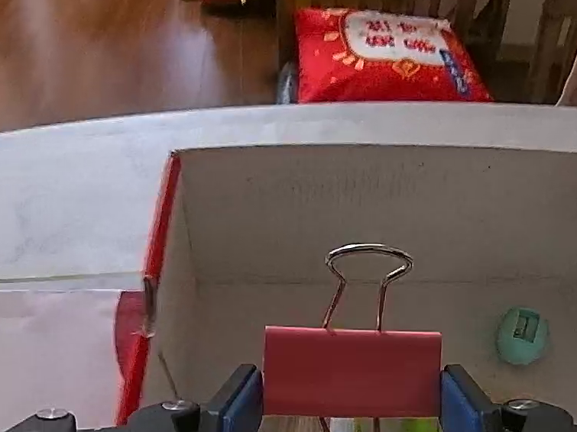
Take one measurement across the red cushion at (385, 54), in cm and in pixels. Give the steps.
Physical size ~ 32.8 cm
Opposite edges: (298, 55), (469, 54)
Size in pixels = sqrt((469 - 298)**2 + (55 - 54)**2) = 171 px
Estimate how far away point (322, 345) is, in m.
0.142
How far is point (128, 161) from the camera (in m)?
0.442
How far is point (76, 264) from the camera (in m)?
0.364
